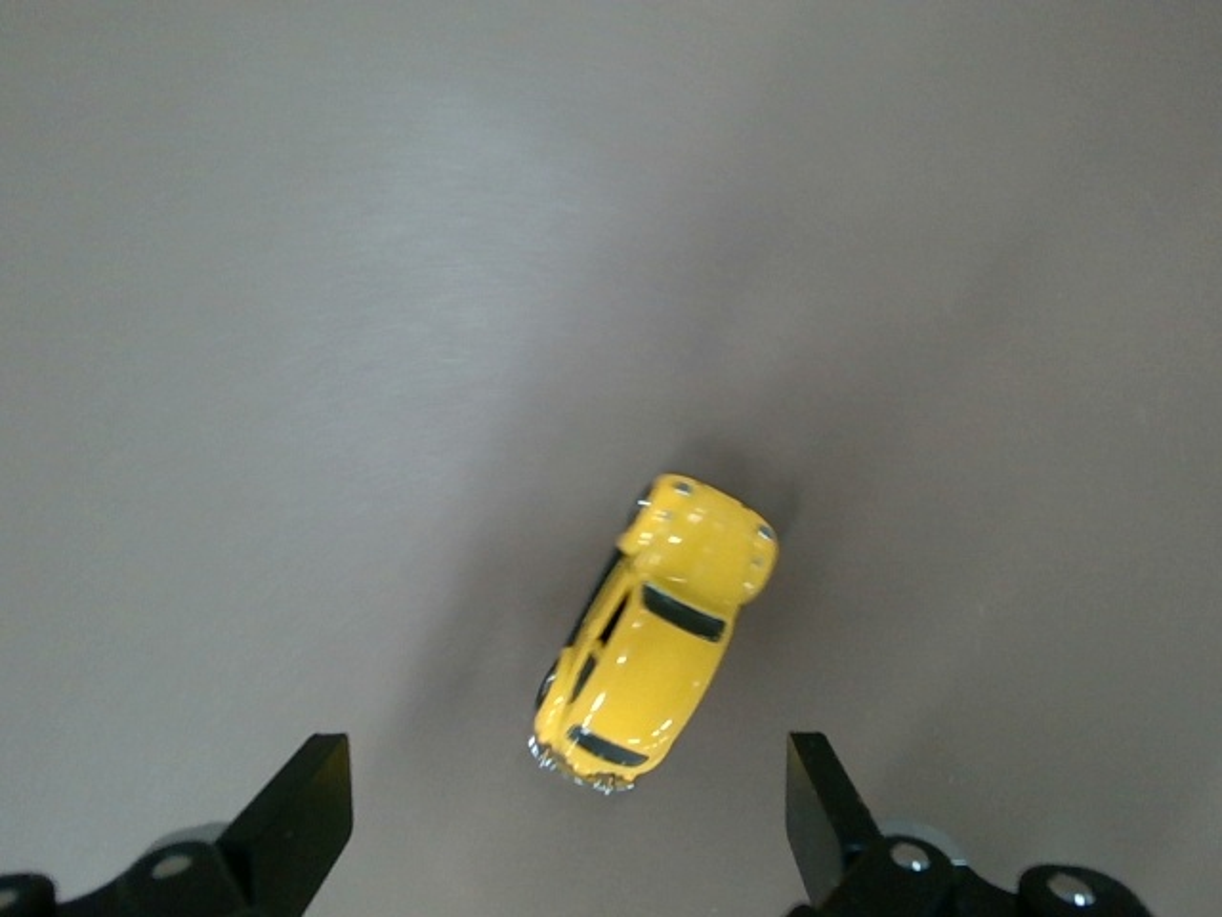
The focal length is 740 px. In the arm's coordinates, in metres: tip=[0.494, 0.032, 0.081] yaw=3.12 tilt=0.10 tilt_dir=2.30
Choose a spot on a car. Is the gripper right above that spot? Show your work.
Car: pixel (642, 654)
Where the gripper would land: (569, 606)
Error right in the picture ≈ 0.022 m
Error up in the picture ≈ -0.005 m
Picture right, in the arm's axes = (cos(yaw), sin(yaw)) = (cos(3.12), sin(3.12)) = (-1.000, 0.022)
Picture up, in the arm's axes = (-sin(yaw), cos(yaw)) = (-0.022, -1.000)
Move = error right * picture right + error up * picture up = 0.022 * (-1.000, 0.022) + (-0.005) * (-0.022, -1.000) = (-0.022, 0.005) m
Goal = tip + move = (0.494, 0.032) + (-0.022, 0.005) = (0.472, 0.037) m
Distance to move = sqrt((-0.022)^2 + 0.005^2) = 0.023 m
Lined up (within 0.02 m)? 0.023 >= 0.02, so no
